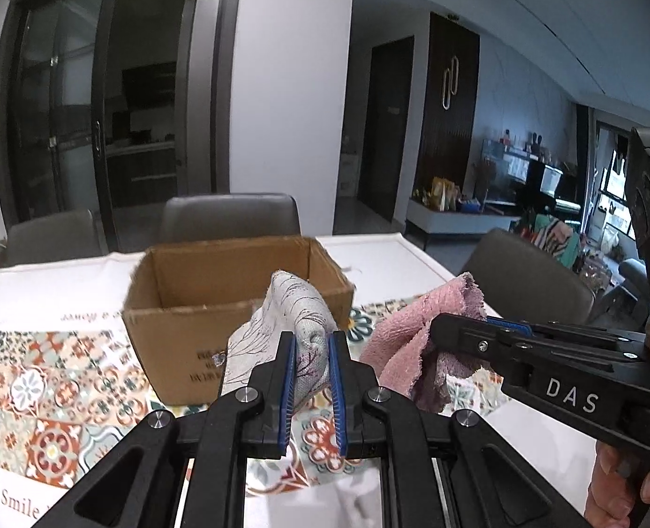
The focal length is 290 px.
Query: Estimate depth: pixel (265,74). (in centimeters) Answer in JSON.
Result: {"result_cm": 114.8}
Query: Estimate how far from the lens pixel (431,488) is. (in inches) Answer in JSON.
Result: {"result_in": 1.8}
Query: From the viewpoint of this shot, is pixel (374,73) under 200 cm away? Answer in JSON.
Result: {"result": false}
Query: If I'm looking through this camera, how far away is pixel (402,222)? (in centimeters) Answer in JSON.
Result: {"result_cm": 282.0}
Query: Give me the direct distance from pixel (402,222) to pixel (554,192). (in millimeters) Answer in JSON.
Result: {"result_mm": 2290}
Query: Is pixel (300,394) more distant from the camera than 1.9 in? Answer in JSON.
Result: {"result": true}
